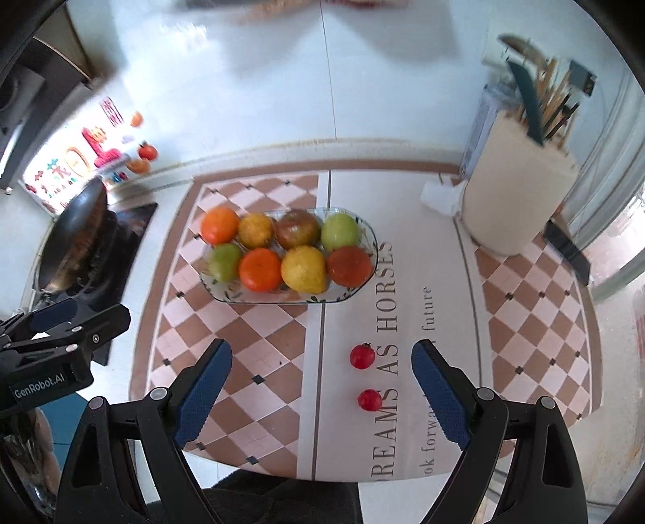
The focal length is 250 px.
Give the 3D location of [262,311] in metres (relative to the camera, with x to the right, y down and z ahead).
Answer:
(-0.086, 0.056, 0.357)

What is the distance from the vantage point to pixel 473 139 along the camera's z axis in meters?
0.350

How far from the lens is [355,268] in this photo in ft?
0.993

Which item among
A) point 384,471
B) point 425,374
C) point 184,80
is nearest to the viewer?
point 425,374

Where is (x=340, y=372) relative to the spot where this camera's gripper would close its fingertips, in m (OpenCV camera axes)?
(0.025, 0.092, 0.178)

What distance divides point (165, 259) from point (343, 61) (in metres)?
0.488

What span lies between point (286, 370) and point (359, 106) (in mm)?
455

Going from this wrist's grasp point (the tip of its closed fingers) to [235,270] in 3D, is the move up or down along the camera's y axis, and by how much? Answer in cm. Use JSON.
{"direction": "up", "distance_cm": 4.1}

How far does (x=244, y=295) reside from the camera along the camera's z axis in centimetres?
35.7

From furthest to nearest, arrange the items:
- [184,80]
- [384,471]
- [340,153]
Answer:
[340,153] → [184,80] → [384,471]

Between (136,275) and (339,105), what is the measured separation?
0.524 metres

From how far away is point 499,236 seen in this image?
32.2cm

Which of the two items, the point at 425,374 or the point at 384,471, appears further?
the point at 384,471

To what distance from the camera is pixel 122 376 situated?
0.326 m

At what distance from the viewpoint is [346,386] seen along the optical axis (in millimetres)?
298

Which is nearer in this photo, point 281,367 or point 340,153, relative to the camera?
point 281,367

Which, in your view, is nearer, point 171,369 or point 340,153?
point 171,369

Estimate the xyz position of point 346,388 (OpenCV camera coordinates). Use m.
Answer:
(0.034, 0.148, 0.297)

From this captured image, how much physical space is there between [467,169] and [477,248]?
0.553 feet

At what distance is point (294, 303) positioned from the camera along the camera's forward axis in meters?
0.328

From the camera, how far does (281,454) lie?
26.3 centimetres

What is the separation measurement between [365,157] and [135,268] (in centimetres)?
54.7

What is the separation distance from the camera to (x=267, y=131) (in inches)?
17.07

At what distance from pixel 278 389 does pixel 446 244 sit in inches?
13.42

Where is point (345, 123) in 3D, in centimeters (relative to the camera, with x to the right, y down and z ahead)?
(4.7, -28.9, 41.7)

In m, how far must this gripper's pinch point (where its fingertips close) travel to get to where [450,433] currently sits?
0.081

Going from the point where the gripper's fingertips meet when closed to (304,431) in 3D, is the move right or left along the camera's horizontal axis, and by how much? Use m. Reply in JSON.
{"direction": "left", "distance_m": 0.023}
